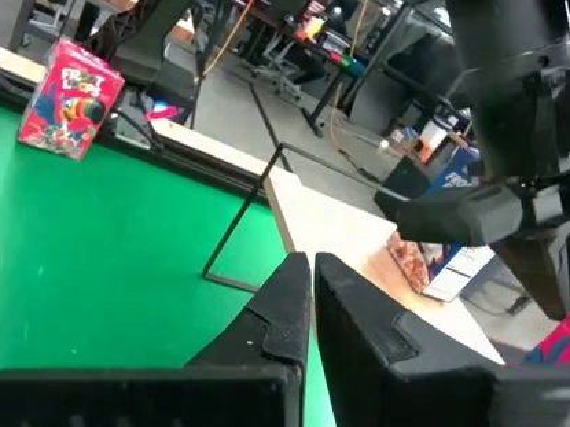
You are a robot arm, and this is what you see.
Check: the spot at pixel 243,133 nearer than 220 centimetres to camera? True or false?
False
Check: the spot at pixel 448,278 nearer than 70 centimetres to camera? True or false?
True
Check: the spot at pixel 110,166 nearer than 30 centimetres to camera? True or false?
False
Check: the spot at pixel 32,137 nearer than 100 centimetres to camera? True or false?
True
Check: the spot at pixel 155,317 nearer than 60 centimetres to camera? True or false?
True
